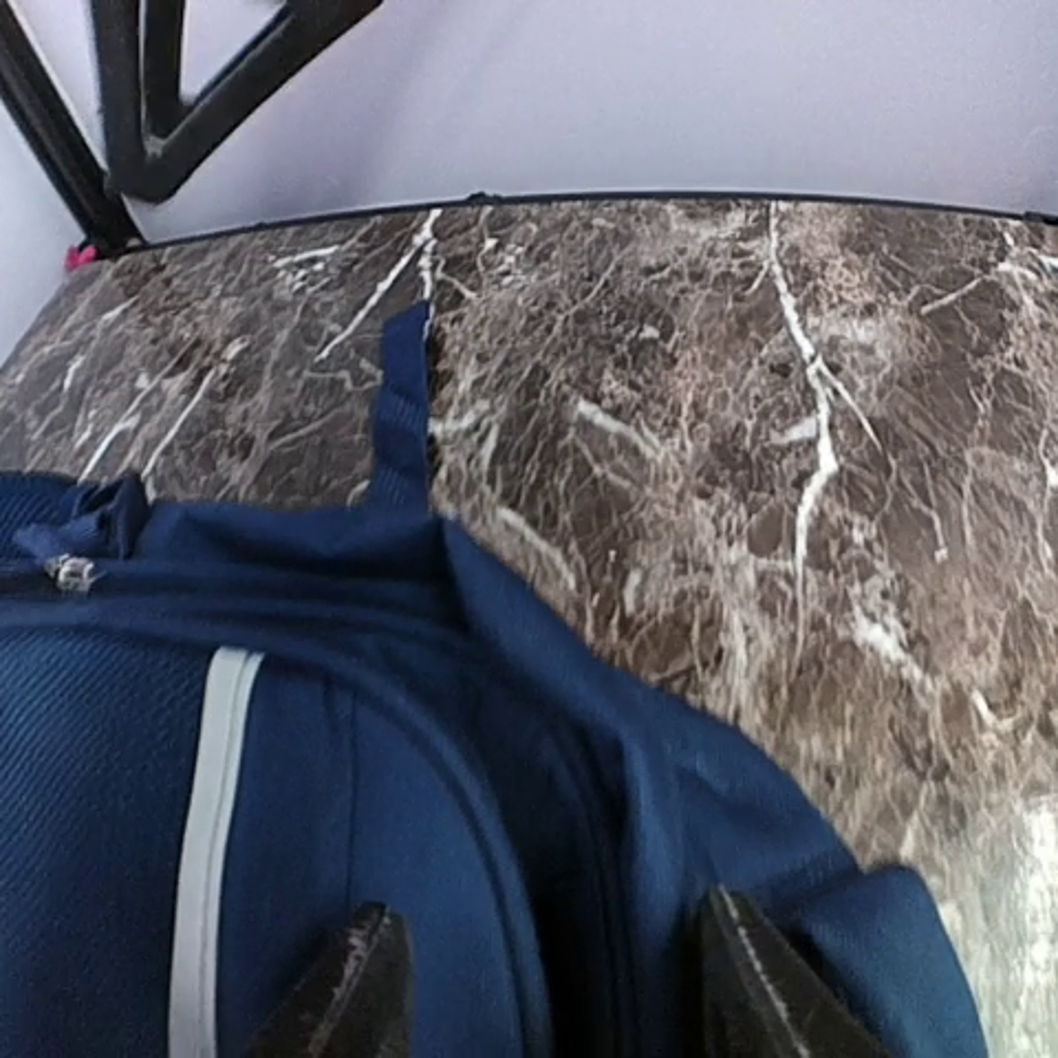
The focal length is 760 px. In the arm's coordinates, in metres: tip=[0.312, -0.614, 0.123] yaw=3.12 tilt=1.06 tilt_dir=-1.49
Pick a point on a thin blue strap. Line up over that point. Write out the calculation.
Thin blue strap: at (402, 406)
Going straight down, the gripper lands at: (571, 941)
Gap right in the picture ~ -0.074 m
Gap up in the picture ~ 0.203 m
Picture right, in the arm's axes = (cos(yaw), sin(yaw)) = (cos(3.12), sin(3.12)) = (-1.000, 0.022)
Picture up, in the arm's axes = (-sin(yaw), cos(yaw)) = (-0.022, -1.000)
Move = gap right * picture right + gap up * picture up = -0.074 * (-1.000, 0.022) + 0.203 * (-0.022, -1.000) = (0.070, -0.205) m
Goal = tip + move = (0.312, -0.614) + (0.070, -0.205) = (0.382, -0.819) m
Length of the move = sqrt(0.070**2 + (-0.205)**2) = 0.217 m
Lined up to begin with (within 0.02 m)? 0.217 >= 0.02, so no
